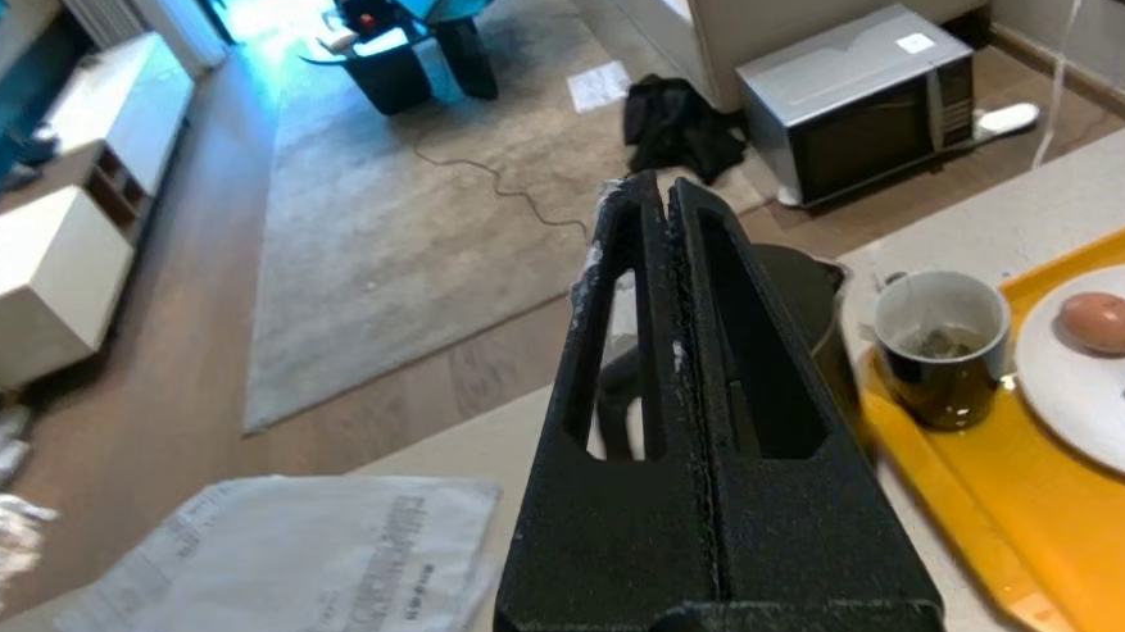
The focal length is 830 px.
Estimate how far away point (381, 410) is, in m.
2.115
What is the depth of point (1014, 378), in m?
0.629
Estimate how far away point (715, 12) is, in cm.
208.2
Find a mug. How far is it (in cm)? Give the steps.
Pixel: (942, 310)
Edge pixels: (932, 427), (947, 272)
Size in pixels = √((947 − 932)² + (427 − 272)²) = 156 px
Actual size ≈ 11.4 cm
Distance from the camera = focal length × actual size ÷ size in pixels = 830 × 11.4 ÷ 156 = 60.7 cm
